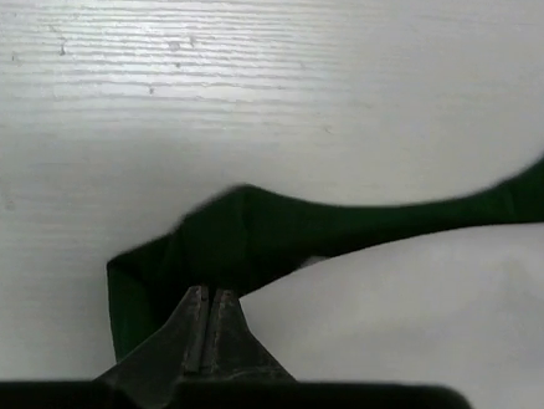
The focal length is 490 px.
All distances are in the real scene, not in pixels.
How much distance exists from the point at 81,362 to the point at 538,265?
19.5 cm

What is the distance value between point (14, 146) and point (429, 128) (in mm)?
171

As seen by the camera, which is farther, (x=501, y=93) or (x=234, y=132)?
(x=501, y=93)

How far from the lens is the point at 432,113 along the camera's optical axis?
22.0 centimetres

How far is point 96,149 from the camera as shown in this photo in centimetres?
18.8

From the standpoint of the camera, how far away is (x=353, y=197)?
218 mm

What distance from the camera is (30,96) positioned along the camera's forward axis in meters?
0.179

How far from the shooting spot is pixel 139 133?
0.191 meters

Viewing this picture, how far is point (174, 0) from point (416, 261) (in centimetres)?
13.5

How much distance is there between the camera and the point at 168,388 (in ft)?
0.237

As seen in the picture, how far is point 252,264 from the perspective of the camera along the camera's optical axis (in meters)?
0.203

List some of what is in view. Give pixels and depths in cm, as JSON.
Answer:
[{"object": "white cloth", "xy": [465, 341], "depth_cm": 19.5}, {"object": "dark green t-shirt", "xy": [266, 235], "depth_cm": 20.7}]

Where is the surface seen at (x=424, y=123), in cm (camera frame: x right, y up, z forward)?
(6.5, 3.4, 22.0)

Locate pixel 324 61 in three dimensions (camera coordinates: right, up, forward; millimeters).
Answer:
(21, 57, 204)

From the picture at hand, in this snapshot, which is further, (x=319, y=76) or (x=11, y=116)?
(x=319, y=76)

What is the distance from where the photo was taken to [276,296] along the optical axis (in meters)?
0.183

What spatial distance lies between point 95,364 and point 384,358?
12.2 centimetres
